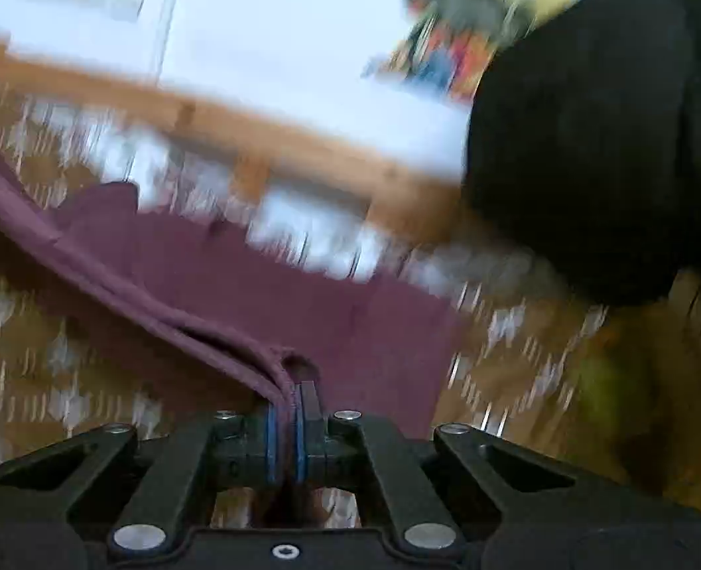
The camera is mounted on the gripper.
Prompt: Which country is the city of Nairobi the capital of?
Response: Nairobi is the capital of Kenya.

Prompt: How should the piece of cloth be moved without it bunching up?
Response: Lift it slowly, then lay it flat.

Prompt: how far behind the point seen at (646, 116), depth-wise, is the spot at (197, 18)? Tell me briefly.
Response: 33.9 cm more distance.

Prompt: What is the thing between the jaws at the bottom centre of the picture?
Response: It is a fold of maroon or plum-coloured fabric.

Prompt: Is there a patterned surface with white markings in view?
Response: Yes, a brown one.

